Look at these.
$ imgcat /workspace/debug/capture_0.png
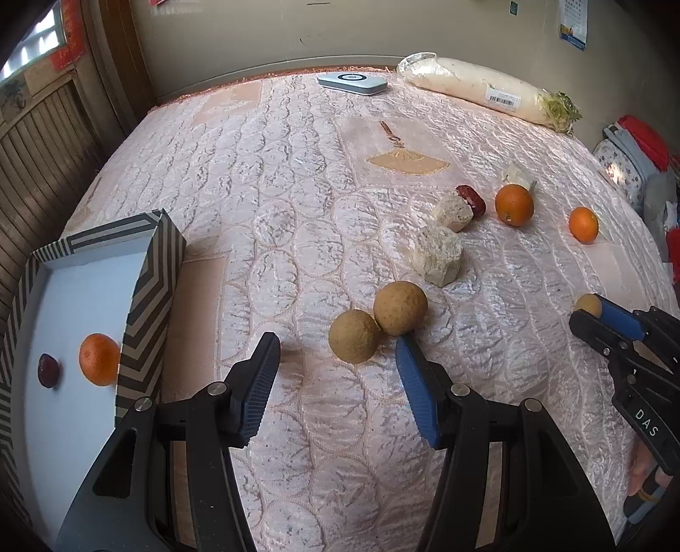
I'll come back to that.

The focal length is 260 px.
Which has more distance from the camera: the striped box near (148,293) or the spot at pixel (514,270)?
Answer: The spot at pixel (514,270), I'd say.
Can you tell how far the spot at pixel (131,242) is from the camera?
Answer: Looks like 14.9 cm.
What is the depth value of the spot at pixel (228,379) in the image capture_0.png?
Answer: Approximately 8.3 cm.
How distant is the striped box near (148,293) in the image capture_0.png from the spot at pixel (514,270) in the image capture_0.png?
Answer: Just about 22.4 cm.
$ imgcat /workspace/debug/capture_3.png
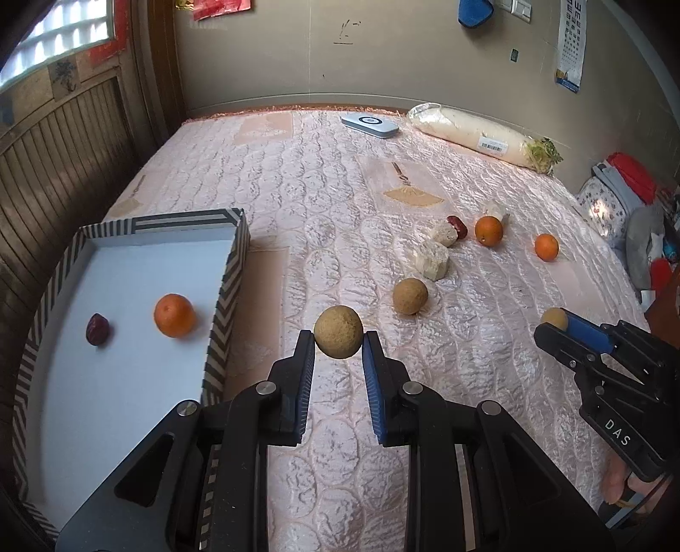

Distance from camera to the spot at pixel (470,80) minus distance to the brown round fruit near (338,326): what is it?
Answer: The gap is 44.9 cm.
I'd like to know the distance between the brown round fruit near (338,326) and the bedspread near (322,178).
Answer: Somewhere around 23.5 cm.
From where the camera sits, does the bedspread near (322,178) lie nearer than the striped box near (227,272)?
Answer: No
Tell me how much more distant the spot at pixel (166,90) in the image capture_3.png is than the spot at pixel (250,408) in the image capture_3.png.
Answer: Estimated 37.9 cm.
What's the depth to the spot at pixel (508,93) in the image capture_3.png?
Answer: Maybe 57.4 cm.
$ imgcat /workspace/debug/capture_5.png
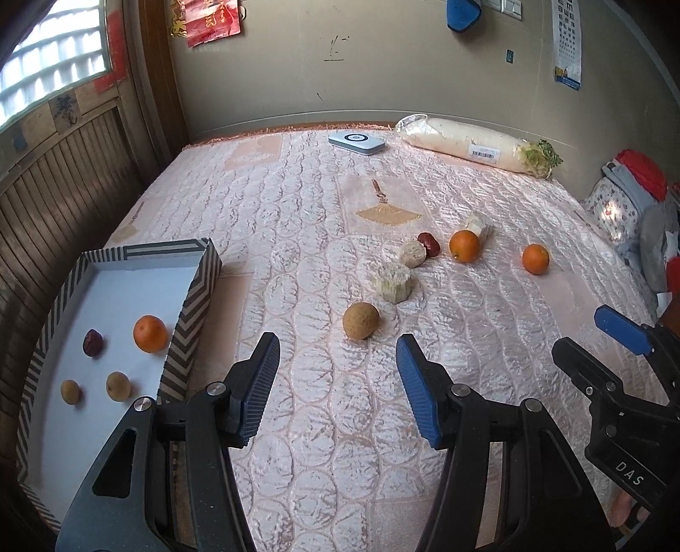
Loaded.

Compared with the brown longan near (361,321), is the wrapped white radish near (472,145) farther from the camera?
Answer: Yes
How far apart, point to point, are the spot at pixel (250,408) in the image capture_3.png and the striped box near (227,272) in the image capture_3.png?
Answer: 11.8 cm
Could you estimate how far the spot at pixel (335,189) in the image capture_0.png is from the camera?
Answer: Around 18.7 cm.
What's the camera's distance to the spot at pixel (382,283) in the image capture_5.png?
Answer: Somewhere near 21.0 cm.
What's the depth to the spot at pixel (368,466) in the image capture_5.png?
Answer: It's 13.3 cm away.
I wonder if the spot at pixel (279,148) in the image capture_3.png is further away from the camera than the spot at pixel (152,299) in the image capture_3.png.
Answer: Yes
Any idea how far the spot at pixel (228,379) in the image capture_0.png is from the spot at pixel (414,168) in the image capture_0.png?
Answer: 20.4 cm
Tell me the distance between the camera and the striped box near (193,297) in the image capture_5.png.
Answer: Maybe 18.5 cm.
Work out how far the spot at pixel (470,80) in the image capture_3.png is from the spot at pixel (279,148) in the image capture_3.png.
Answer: Approximately 68.8 cm.
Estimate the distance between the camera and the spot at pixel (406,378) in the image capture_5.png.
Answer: The spot at pixel (406,378) in the image capture_5.png sits about 10.1 cm away.
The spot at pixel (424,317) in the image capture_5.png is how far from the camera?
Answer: I'd say 20.5 cm.
